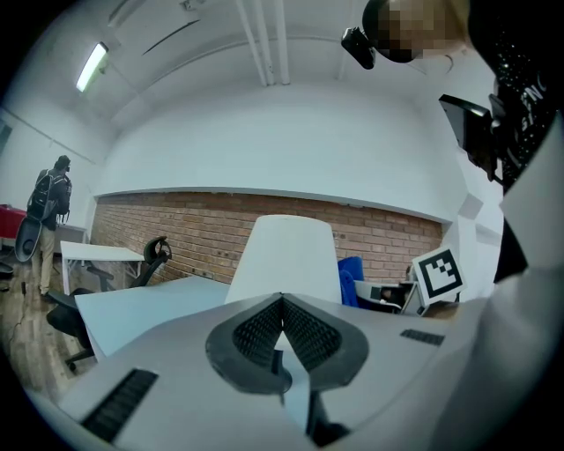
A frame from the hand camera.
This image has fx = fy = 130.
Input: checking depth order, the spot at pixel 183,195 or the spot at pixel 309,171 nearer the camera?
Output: the spot at pixel 309,171
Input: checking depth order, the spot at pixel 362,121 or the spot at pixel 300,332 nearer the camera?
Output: the spot at pixel 300,332
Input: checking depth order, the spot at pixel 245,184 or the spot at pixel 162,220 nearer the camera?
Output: the spot at pixel 245,184
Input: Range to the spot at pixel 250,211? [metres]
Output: about 0.986 meters
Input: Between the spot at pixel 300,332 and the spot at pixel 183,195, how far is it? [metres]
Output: about 1.425 meters
